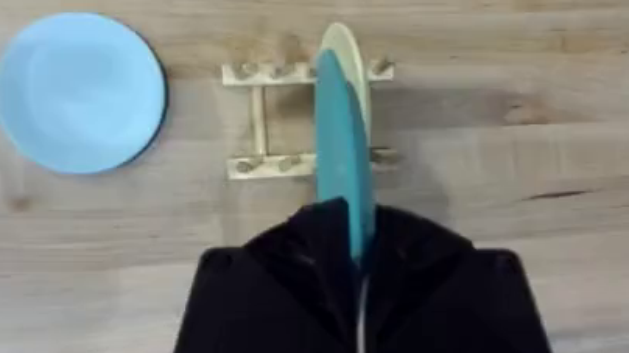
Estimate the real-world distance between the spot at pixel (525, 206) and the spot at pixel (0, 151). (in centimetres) About 39.5 centimeters.
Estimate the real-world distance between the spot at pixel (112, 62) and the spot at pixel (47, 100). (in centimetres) About 5.2 centimeters.
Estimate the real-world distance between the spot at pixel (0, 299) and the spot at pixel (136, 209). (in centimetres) About 11.3 centimeters.
